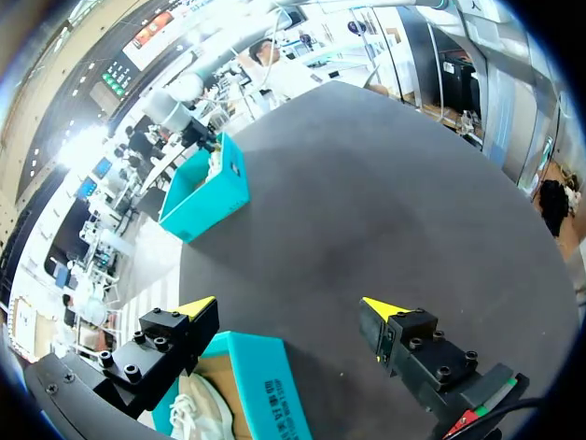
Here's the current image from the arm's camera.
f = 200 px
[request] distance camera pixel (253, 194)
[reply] That's 61.1 centimetres.
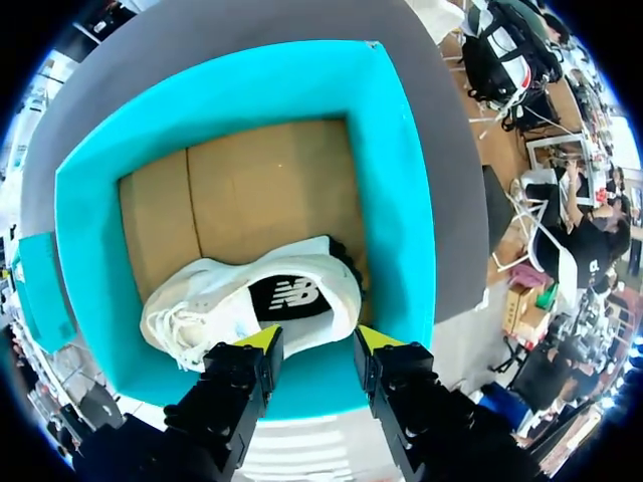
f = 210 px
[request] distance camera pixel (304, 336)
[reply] That's 18.4 centimetres.
